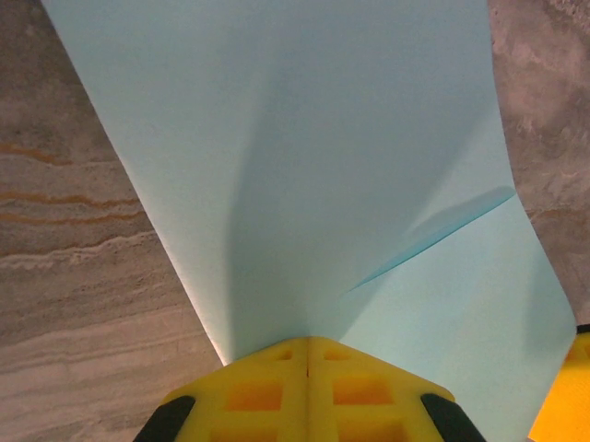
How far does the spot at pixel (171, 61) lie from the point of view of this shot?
Its depth is about 6.5 centimetres.

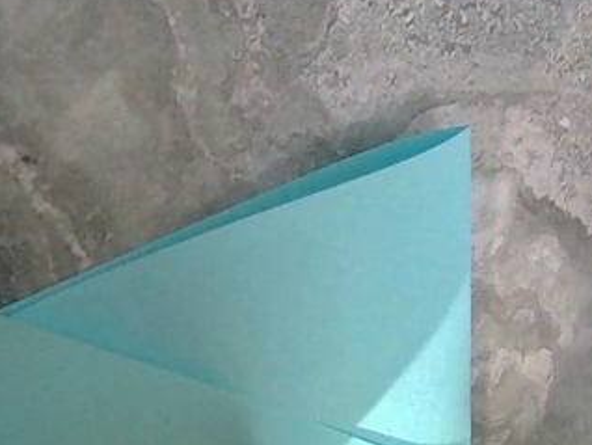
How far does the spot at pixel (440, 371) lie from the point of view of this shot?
Its depth is about 11.5 centimetres.

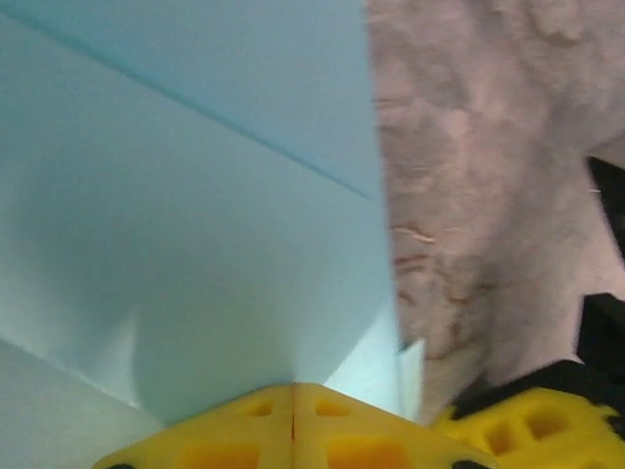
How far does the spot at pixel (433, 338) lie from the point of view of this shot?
Its depth is about 13.4 centimetres.

